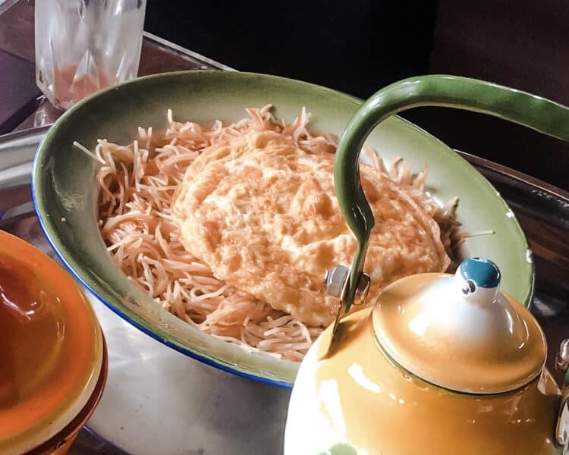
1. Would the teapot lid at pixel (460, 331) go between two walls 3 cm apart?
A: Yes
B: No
B
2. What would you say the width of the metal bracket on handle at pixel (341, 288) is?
1.4 cm.
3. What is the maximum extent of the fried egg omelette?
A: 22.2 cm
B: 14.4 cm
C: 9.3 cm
B
